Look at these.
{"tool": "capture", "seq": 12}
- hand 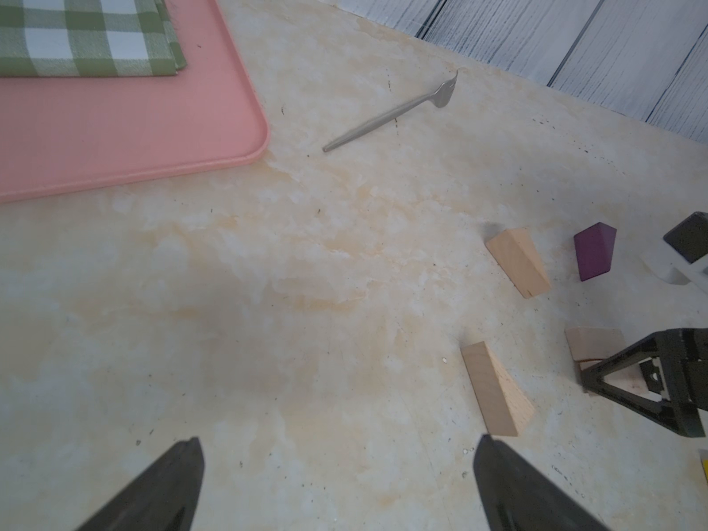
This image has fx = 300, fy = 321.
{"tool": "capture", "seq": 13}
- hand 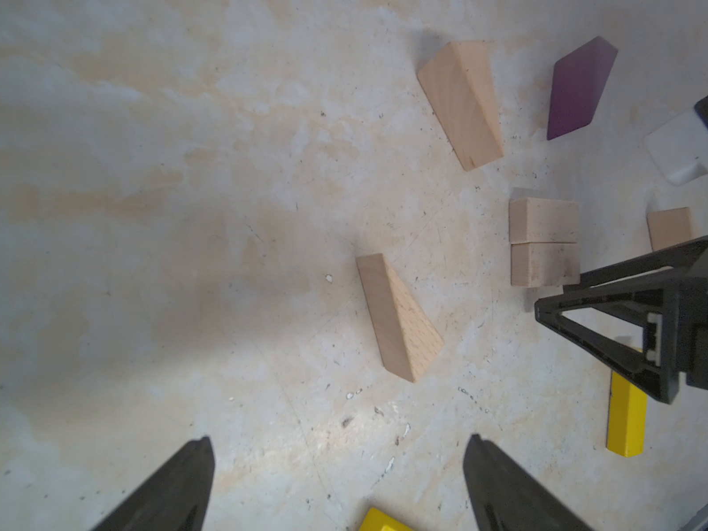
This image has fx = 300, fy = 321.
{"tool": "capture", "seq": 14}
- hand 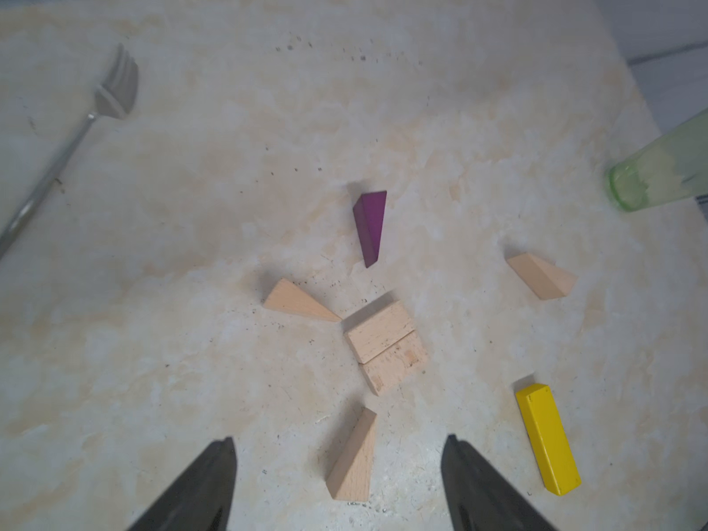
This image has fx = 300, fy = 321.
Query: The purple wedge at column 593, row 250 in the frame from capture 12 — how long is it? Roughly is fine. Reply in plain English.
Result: Physically, the purple wedge at column 593, row 250 in the frame from capture 12 is about 54 millimetres in length.
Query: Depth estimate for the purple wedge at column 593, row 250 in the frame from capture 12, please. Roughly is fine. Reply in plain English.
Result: The camera sees the purple wedge at column 593, row 250 in the frame from capture 12 at a depth of 319 millimetres.
